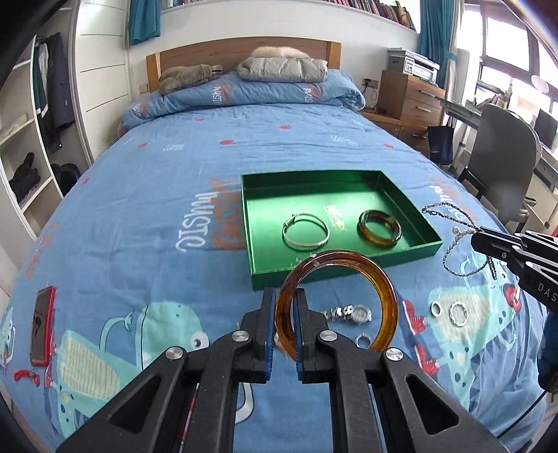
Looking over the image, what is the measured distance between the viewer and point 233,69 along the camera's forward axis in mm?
1222

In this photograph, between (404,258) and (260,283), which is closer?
(260,283)

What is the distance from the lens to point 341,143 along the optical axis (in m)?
0.631

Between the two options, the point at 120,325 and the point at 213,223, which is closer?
the point at 120,325

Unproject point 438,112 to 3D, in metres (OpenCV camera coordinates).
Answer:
(1.392, -1.126, 1.305)

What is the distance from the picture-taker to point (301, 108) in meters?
1.023

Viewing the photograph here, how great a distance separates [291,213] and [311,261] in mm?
234

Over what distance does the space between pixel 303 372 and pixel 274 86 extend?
1.348 m

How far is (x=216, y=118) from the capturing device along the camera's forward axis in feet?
2.771

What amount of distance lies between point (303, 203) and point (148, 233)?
0.274 metres

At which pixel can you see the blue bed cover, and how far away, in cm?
(174, 167), 47.7 cm

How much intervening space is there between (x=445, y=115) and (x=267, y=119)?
5.804 ft

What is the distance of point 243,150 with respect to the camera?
541 mm

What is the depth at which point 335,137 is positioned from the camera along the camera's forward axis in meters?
0.682

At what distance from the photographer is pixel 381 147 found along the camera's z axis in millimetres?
649

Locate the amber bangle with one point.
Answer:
[389,307]

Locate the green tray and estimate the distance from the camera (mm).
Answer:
(343, 255), 124 mm

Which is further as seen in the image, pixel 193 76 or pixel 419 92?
pixel 419 92

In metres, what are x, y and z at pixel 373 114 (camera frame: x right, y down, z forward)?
(0.697, -0.955, 1.369)

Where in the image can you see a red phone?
[43,328]

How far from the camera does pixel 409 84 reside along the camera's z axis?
45.34 inches
